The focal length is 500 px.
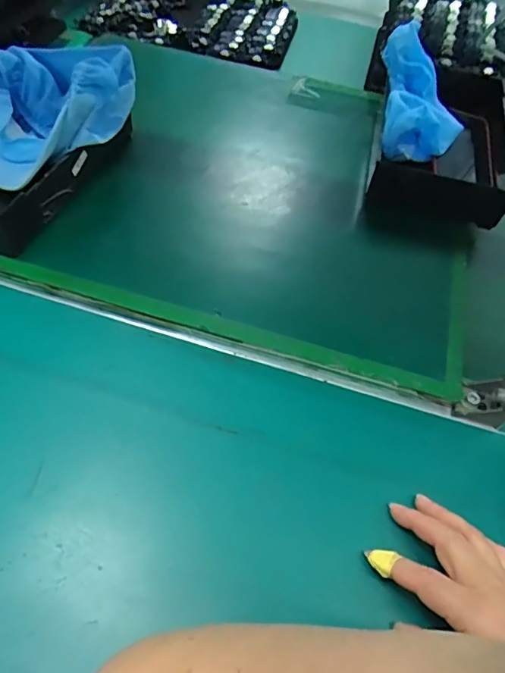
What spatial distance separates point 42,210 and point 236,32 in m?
0.500

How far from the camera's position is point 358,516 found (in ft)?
1.299

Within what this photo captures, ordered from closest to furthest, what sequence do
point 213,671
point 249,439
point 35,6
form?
point 213,671 → point 249,439 → point 35,6

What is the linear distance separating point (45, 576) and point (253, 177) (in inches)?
19.02

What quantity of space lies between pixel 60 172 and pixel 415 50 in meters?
0.460

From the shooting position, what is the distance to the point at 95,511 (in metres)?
0.384

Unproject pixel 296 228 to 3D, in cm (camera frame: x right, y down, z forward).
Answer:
(5.2, -12.6, 57.8)

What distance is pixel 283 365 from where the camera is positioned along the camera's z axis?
463mm

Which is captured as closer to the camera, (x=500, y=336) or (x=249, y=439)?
(x=249, y=439)

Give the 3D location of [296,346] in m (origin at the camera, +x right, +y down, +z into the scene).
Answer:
(0.042, 0.010, 0.467)

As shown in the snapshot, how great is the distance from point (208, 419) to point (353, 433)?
0.129 meters

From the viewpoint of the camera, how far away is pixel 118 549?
0.369m

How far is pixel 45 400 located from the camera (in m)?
0.433

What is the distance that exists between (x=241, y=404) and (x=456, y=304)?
24.9 centimetres

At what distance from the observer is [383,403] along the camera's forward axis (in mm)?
450

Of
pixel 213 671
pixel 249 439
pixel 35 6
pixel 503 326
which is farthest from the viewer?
pixel 35 6

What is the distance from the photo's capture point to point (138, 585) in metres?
0.357

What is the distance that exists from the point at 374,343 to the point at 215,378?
0.156 meters

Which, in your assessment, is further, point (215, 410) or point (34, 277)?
point (34, 277)

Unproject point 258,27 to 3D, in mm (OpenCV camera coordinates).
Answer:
(11, -510, 818)

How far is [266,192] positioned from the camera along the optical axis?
60.6cm

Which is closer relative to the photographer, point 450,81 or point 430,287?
point 430,287

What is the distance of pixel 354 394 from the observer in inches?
17.87
